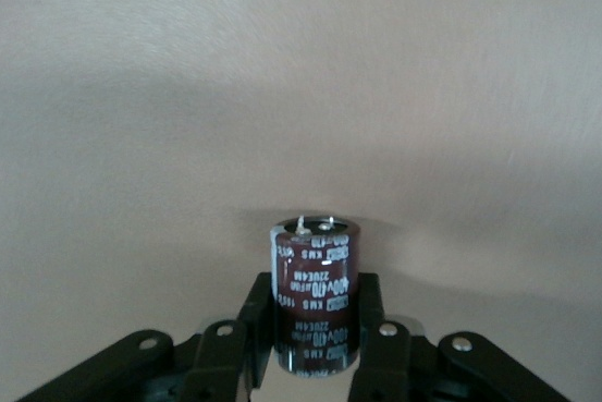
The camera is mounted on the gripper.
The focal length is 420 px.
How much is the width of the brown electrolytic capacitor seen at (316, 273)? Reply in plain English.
To grasp the brown electrolytic capacitor seen at (316, 273), the gripper must open about 2.8 centimeters.
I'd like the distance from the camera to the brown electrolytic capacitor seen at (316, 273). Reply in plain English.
The brown electrolytic capacitor seen at (316, 273) is at a depth of 12.8 centimeters.
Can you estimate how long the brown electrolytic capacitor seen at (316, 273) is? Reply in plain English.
The estimated length of the brown electrolytic capacitor seen at (316, 273) is 5.0 centimeters.
